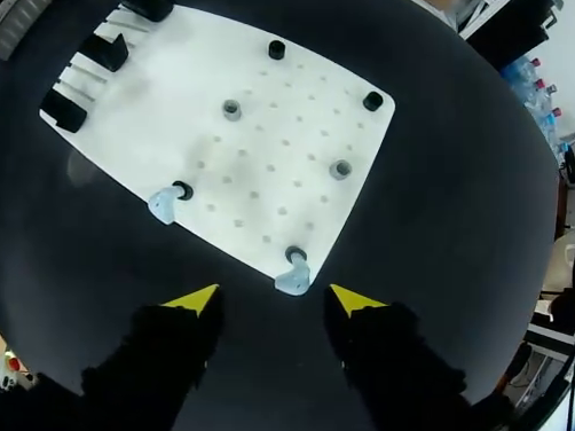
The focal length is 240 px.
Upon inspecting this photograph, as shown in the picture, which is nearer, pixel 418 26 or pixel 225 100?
pixel 225 100

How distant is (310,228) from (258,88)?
10.2cm

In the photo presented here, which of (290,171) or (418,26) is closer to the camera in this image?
(290,171)

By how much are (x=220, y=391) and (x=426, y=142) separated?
260mm

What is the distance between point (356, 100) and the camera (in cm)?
15.8

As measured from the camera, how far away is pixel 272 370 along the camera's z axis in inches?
6.08

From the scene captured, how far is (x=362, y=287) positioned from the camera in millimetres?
161

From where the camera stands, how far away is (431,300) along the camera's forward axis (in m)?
0.17

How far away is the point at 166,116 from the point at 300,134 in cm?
9.5

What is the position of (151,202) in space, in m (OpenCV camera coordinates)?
(-0.071, -0.006, 0.112)

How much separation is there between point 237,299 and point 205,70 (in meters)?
0.16

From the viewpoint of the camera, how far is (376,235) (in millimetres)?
162

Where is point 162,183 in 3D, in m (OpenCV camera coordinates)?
(-0.083, -0.020, 0.144)

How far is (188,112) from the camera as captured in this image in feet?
0.48

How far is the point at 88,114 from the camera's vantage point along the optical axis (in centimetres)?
13.6

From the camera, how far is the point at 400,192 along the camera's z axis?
165 millimetres

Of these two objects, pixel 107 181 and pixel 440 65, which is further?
pixel 440 65

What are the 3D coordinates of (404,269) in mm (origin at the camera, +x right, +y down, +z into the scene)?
(88, 42, 165)

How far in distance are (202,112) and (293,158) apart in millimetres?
70

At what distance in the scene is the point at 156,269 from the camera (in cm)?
14.7

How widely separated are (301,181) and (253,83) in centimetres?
7.8
